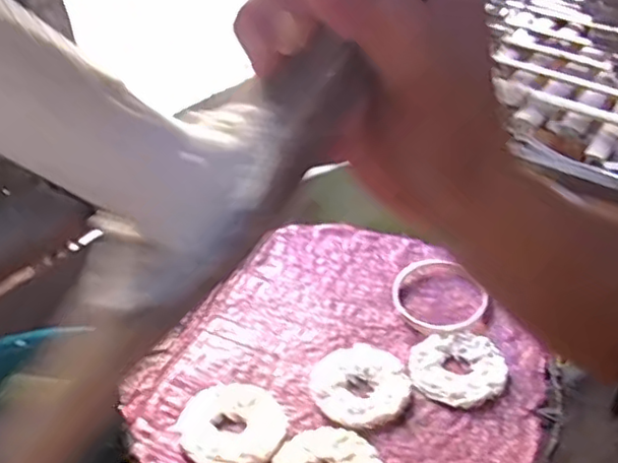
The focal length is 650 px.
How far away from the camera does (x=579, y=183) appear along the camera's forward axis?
795 millimetres

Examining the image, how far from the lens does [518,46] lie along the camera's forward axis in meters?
1.20

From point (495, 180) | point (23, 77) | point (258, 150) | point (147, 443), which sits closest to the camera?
point (23, 77)

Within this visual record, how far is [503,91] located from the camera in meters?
1.04

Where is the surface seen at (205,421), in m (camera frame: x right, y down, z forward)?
(-0.081, 0.153, 0.535)

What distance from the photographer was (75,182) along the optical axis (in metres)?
0.18

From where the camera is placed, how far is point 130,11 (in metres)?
1.21

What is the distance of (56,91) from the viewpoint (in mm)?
163

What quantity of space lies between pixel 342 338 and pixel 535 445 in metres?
0.19

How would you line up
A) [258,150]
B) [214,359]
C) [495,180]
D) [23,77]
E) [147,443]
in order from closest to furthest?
[23,77]
[258,150]
[495,180]
[147,443]
[214,359]

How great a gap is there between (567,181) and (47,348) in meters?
0.72

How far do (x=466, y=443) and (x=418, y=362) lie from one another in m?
0.09

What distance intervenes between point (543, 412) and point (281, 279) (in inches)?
11.04

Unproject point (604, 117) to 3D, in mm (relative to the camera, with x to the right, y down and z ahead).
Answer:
(477, -185, 1004)

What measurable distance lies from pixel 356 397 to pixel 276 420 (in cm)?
6.7

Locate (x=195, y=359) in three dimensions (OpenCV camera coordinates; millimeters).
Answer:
(-98, 113, 589)

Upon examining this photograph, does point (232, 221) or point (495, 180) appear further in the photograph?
point (495, 180)

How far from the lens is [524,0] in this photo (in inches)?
37.38

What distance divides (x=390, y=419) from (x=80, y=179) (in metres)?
0.40

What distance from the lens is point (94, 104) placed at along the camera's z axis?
0.551ft

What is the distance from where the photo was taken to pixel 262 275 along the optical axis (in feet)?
2.18

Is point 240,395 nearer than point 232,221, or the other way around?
point 232,221

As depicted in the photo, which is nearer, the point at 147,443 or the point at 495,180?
the point at 495,180
